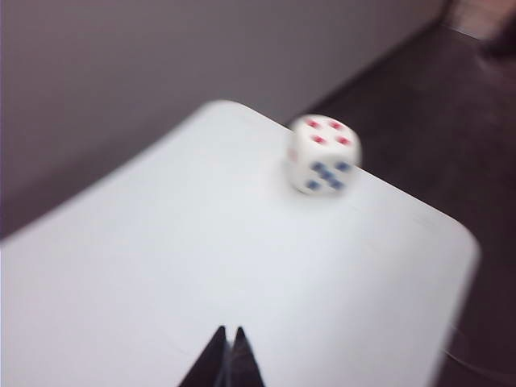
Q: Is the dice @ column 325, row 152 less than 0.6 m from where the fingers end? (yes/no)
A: yes
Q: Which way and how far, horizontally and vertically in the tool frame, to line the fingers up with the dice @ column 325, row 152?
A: right by 0.083 m, down by 0.100 m
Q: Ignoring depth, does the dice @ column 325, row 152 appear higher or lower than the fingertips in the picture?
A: higher
